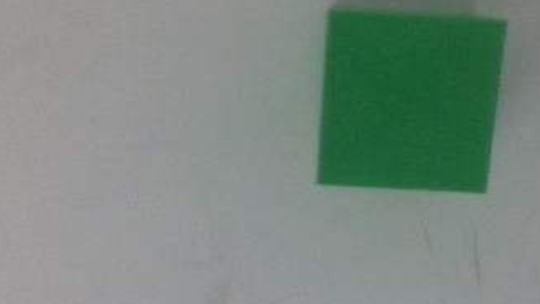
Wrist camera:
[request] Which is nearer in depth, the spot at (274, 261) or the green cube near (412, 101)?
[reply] The green cube near (412, 101).
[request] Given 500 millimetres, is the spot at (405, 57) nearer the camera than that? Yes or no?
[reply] Yes.
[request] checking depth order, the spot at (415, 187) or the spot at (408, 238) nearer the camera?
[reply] The spot at (415, 187).
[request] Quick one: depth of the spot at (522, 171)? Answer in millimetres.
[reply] 246 millimetres.
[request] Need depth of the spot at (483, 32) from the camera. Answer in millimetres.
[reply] 200 millimetres.
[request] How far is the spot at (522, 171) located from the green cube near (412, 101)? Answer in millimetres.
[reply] 66 millimetres.
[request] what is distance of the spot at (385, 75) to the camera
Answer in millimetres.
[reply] 202 millimetres.
